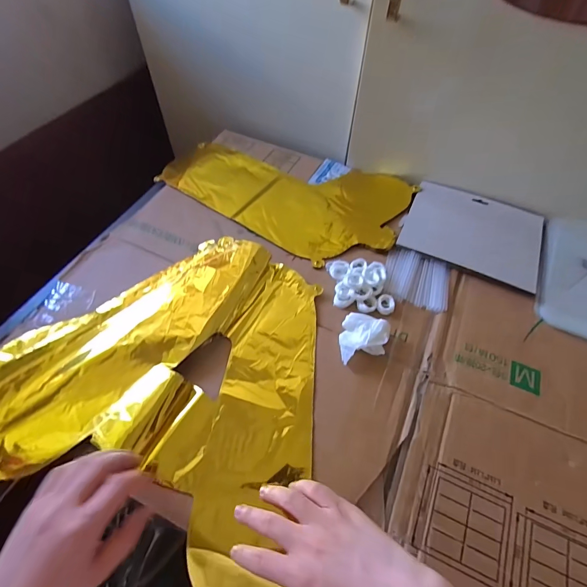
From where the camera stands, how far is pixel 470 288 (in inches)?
19.36

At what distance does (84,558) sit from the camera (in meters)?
0.26

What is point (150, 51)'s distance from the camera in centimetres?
73.5

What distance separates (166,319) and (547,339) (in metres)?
0.47

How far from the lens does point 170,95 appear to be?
0.79 meters

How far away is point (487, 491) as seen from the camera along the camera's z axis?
0.35 meters

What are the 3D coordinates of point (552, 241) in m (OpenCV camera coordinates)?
(0.399, -0.080, 0.544)

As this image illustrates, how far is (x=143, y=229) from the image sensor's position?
541mm

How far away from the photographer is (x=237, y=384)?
0.40 metres

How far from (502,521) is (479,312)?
0.778 feet

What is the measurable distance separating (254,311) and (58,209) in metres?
0.69

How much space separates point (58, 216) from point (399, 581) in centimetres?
96.6

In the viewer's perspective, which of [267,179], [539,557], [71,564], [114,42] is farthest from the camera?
[114,42]

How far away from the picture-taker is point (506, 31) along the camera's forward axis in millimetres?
553

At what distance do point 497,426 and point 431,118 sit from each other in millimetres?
550

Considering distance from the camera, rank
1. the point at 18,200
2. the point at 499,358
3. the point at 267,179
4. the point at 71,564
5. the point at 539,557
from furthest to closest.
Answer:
the point at 18,200, the point at 267,179, the point at 499,358, the point at 539,557, the point at 71,564

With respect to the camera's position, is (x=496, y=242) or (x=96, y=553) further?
(x=496, y=242)

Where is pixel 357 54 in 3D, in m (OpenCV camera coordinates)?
(0.118, -0.438, 0.648)

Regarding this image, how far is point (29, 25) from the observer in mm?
697

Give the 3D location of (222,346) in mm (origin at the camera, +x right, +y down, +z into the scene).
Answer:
(-85, 63, 422)

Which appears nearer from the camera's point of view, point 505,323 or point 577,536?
point 577,536

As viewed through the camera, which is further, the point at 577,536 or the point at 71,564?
the point at 577,536

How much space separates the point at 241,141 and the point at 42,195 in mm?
501
